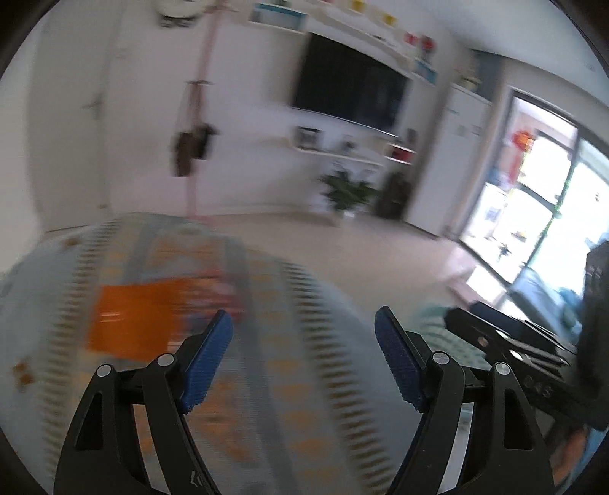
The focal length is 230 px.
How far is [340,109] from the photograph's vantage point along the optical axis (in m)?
1.561

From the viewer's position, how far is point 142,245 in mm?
213

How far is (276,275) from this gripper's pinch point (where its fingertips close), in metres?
0.105

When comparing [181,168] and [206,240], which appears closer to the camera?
[206,240]

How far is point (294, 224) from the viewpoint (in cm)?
186.8

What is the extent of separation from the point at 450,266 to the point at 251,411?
89.64 inches

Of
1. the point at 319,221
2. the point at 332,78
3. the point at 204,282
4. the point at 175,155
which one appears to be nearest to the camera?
the point at 204,282

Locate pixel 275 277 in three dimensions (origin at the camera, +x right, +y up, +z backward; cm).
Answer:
(-2.8, -2.5, -22.9)

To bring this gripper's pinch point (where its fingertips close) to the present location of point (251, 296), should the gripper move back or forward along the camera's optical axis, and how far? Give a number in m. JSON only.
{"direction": "forward", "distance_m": 0.071}

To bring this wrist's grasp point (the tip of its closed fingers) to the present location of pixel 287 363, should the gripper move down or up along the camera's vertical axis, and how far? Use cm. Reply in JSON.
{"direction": "down", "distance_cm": 4.8}

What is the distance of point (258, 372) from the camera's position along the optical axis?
148 millimetres

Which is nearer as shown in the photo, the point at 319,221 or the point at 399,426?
the point at 399,426

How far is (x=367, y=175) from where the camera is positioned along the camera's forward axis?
209.8 cm

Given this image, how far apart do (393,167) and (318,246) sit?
1.247 meters

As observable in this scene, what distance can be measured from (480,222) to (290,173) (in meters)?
2.604

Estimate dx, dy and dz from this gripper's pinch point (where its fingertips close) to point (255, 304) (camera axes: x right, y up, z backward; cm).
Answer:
(-4.1, -1.1, -6.6)

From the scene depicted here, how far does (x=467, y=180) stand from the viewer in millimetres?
2031

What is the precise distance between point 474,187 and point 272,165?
7.067ft

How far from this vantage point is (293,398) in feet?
0.449

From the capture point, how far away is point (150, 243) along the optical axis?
0.220 metres

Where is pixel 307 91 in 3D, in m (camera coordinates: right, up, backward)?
(0.029, 1.141, -1.380)

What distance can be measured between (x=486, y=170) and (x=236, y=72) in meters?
2.600

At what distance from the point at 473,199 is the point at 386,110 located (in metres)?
1.445

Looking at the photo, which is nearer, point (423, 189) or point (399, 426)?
point (399, 426)

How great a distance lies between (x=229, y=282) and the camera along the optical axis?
0.208 meters

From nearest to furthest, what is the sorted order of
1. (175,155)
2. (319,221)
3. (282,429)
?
(282,429) → (175,155) → (319,221)

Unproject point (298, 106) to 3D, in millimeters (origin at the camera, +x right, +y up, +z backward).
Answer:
(-36, 1035, -1437)
